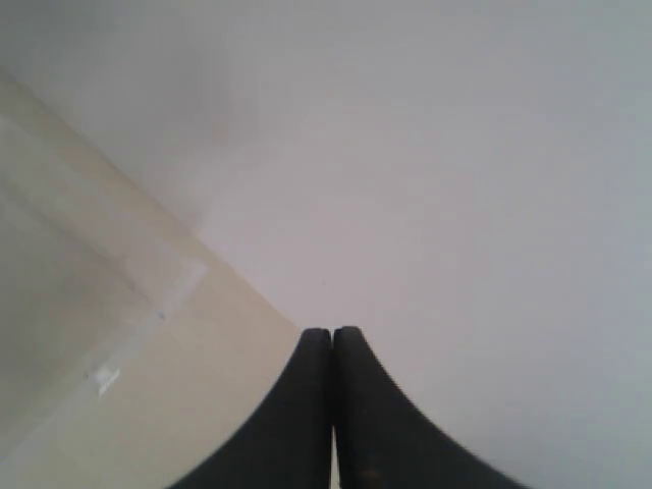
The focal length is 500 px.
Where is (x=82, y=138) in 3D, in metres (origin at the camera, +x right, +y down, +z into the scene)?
(-0.315, -0.113, 0.659)

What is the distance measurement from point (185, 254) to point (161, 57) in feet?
0.788

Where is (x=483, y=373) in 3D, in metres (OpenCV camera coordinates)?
(0.208, 0.194, 0.659)

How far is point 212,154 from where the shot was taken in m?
0.634

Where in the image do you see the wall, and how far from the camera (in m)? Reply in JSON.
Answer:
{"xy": [458, 154], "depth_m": 0.577}

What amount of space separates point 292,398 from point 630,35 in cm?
55.7

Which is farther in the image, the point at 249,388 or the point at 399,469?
the point at 249,388

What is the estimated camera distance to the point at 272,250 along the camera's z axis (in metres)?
0.659

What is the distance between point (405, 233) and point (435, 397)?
0.237 m

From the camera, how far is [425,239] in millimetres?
617

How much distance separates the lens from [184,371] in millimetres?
455

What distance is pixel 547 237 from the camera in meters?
0.587

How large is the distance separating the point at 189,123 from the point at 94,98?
0.423ft

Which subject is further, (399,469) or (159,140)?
(159,140)

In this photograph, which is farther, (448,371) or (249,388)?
(448,371)

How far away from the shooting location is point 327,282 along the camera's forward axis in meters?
0.659

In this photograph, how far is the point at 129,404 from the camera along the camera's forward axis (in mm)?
386

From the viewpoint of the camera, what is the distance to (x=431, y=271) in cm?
62.9
